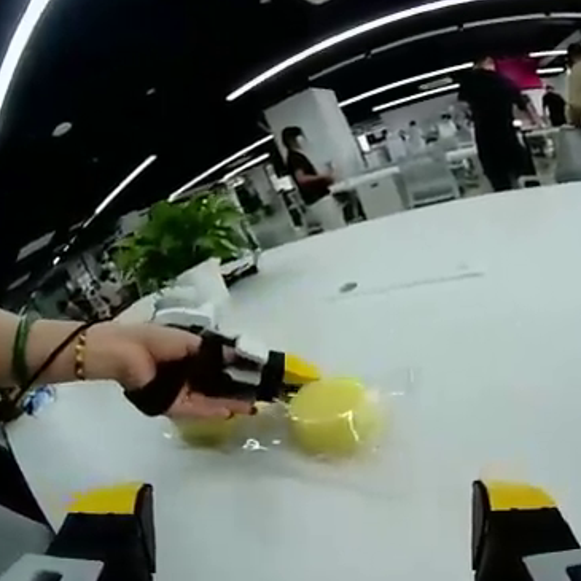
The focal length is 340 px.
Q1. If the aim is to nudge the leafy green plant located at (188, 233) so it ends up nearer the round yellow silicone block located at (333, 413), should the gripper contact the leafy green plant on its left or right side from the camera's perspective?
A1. Left

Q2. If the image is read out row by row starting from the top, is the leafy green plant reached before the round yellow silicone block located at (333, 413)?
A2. Yes

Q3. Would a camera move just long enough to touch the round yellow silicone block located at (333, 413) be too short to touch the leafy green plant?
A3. Yes

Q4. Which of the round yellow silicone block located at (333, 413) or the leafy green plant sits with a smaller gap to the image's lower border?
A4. The round yellow silicone block

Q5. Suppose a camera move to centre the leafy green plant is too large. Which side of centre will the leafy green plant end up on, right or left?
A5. Right

